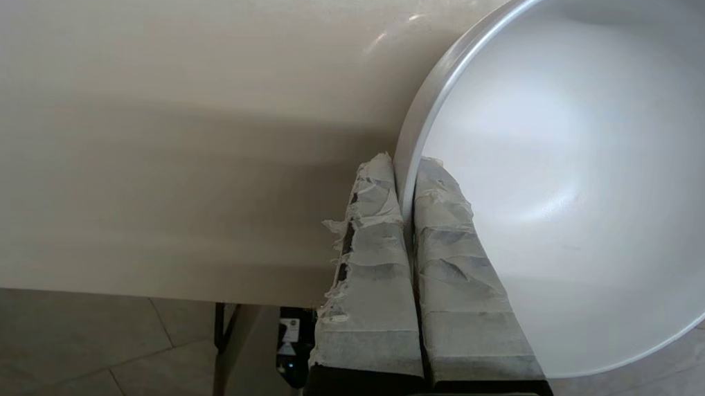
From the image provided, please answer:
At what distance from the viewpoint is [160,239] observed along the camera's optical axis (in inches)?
7.43

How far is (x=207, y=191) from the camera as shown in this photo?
185mm

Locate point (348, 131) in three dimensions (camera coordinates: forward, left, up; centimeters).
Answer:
(18.4, 0.1, 2.7)

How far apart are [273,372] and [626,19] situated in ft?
3.274

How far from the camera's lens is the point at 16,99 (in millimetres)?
166

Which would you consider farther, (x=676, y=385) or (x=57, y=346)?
(x=676, y=385)

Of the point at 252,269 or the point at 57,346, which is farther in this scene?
the point at 57,346

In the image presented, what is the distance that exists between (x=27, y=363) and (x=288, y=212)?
1362 millimetres

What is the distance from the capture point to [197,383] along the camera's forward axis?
1.261 meters

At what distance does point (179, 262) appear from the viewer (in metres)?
0.193

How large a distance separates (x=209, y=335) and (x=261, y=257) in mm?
1132

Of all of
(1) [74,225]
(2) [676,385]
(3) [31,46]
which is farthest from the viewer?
(2) [676,385]

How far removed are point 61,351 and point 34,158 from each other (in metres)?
1.271

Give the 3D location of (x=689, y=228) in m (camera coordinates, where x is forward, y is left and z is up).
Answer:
(0.145, -0.112, -0.010)

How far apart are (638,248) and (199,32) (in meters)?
0.174

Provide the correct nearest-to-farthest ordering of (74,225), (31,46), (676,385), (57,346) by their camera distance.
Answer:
(31,46), (74,225), (57,346), (676,385)

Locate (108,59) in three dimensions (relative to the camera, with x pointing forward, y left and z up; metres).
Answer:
(0.166, 0.089, 0.050)

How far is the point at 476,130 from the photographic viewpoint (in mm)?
160

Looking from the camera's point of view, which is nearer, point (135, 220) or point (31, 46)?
point (31, 46)

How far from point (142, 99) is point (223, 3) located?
0.047 meters

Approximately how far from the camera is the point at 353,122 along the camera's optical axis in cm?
18.3

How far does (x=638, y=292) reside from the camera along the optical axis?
0.149 m

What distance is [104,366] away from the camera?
1215 millimetres
